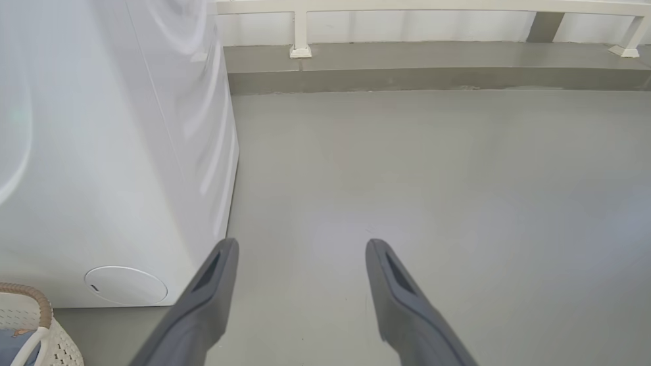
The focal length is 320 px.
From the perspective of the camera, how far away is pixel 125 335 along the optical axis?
0.415 meters

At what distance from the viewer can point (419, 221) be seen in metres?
0.602

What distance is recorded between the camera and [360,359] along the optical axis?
0.415 meters

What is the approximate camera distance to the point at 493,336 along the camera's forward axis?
1.476ft

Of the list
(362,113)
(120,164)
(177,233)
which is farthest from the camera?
(362,113)

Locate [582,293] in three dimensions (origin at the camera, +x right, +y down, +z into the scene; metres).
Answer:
(0.376, 0.163, 0.508)

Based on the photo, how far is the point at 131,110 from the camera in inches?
9.45

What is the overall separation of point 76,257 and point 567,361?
61.2cm

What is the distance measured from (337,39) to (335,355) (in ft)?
3.140

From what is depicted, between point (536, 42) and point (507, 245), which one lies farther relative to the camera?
point (536, 42)

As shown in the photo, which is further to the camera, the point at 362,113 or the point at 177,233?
the point at 362,113

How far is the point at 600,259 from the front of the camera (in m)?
0.558

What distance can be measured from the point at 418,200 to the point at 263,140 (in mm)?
375

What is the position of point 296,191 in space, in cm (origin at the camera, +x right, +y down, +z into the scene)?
(-5.8, 1.8, 64.9)

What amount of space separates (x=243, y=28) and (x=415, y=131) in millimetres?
608

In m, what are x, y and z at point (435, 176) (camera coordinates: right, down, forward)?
(0.222, -0.012, 0.698)

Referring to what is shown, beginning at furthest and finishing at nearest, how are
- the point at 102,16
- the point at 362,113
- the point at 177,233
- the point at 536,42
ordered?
the point at 536,42 → the point at 362,113 → the point at 177,233 → the point at 102,16

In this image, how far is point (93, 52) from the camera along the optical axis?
0.683ft

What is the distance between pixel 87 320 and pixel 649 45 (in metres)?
1.684

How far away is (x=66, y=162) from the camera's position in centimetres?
26.2

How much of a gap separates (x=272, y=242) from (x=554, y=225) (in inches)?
19.31

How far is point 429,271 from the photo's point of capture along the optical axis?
0.524 metres
